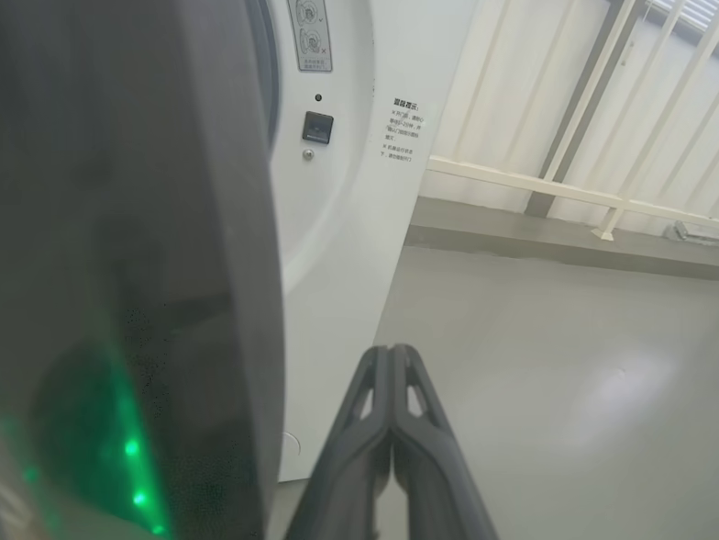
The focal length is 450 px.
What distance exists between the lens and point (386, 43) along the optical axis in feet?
1.041

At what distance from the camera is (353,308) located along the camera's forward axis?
0.426m

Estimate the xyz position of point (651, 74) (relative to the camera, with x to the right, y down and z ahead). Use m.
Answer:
(0.785, -0.527, 1.132)

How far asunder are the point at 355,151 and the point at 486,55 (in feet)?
2.919

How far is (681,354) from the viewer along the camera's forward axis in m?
1.088

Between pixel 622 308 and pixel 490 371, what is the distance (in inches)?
24.72

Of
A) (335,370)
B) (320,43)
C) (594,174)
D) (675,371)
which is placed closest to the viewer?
(320,43)

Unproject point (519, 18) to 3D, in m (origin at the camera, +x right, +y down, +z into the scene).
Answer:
(0.383, -0.603, 1.043)

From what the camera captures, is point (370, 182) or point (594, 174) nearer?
point (370, 182)

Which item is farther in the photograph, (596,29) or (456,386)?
(596,29)

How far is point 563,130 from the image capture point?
4.046 feet

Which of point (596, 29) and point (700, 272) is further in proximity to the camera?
point (700, 272)

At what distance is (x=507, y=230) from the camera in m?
1.386

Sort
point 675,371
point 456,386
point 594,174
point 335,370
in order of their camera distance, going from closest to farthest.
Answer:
point 335,370, point 456,386, point 675,371, point 594,174

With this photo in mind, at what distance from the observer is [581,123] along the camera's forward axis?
119.9 centimetres

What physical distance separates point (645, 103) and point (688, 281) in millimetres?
758

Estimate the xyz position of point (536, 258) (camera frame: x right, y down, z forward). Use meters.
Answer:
(0.573, -0.036, 1.414)

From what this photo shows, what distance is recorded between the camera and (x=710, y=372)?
1039 millimetres

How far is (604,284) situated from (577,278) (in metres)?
0.107

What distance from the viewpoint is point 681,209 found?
4.652ft

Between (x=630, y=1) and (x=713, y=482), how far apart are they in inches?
42.19

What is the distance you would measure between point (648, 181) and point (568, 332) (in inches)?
25.54

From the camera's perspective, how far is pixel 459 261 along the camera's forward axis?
1.286 metres
